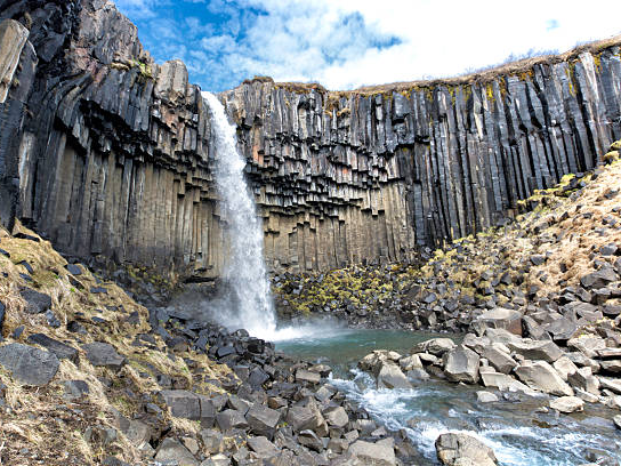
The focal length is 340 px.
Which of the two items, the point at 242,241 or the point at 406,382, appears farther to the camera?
the point at 242,241

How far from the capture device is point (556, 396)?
296 inches

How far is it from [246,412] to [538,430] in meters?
5.13

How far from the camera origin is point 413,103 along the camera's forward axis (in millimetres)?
26493

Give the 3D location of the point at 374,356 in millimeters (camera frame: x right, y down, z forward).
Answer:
(1950, 3782, 10468)

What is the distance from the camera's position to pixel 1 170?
25.9 feet

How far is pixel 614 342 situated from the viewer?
922 centimetres

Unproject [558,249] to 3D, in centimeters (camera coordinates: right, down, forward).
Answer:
(1100, 73, 1560)

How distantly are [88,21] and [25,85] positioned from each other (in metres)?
8.64

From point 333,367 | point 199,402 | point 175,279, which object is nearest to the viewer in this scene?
point 199,402

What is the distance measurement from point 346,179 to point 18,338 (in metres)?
23.7

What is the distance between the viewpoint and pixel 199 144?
19.6 m

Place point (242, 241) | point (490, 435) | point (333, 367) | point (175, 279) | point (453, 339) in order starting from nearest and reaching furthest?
point (490, 435)
point (333, 367)
point (453, 339)
point (175, 279)
point (242, 241)

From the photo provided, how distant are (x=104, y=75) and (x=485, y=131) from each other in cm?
2345

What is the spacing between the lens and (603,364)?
828cm

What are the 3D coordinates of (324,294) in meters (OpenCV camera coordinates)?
(0.93, 4.16, 23.19)

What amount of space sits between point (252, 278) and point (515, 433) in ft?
59.4

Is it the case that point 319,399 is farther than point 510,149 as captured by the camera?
No

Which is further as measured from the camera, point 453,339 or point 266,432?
point 453,339

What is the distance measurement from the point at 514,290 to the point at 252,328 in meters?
13.2

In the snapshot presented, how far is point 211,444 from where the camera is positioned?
4.12m

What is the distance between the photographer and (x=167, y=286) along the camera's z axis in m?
17.4

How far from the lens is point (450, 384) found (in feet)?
28.3
